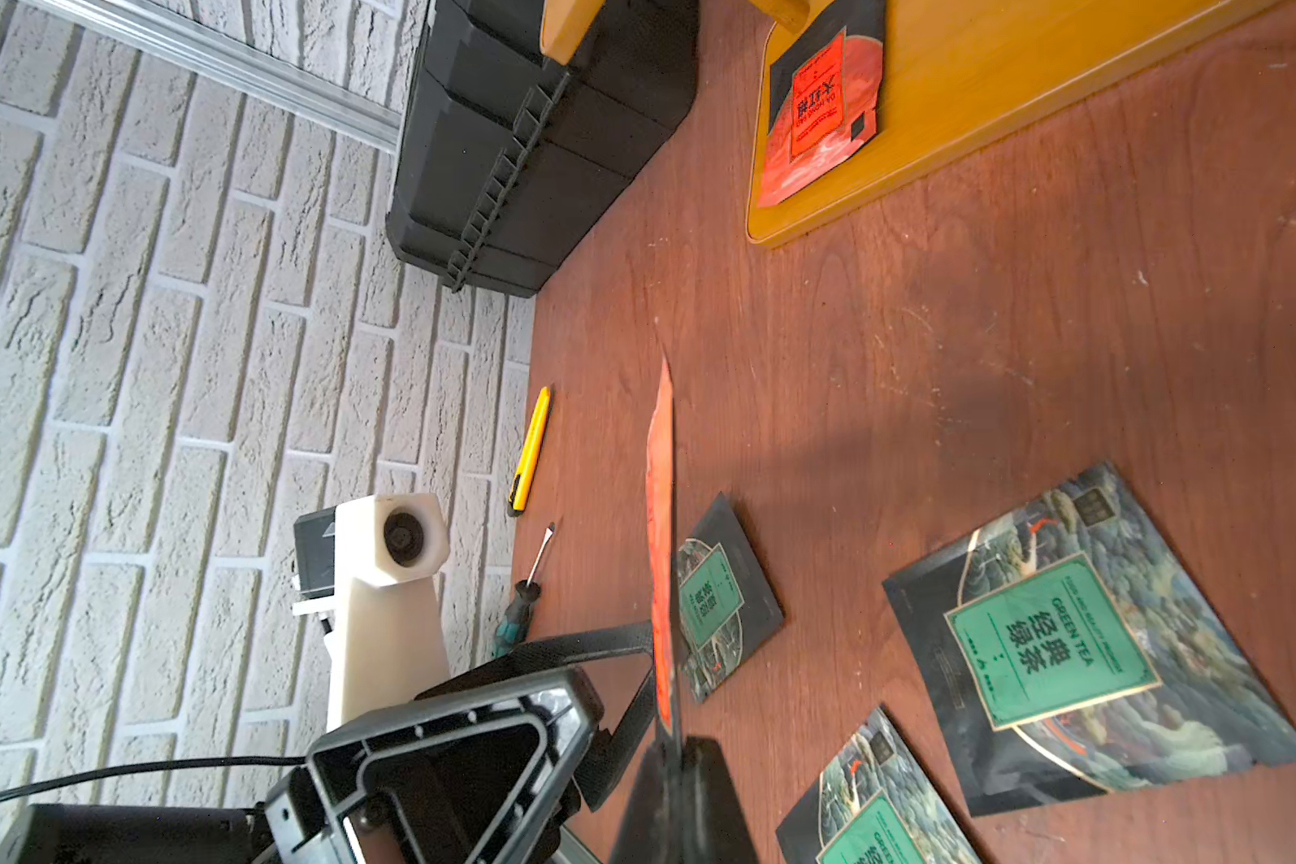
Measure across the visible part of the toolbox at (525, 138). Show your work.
True size ≈ 23.4 cm
Edge pixels: (401, 137), (663, 141)
Size in pixels = √((663 - 401)² + (141 - 137)²) = 262 px
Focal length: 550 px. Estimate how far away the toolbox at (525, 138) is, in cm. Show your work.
Depth = focal length · true size / size in pixels = 550 · 23.4 / 262 = 49.1 cm
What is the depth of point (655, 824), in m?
0.074
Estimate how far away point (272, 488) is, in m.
0.610
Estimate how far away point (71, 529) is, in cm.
51.8
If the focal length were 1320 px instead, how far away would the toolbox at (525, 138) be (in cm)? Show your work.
Depth = focal length · true size / size in pixels = 1320 · 23.4 / 262 = 117.9 cm
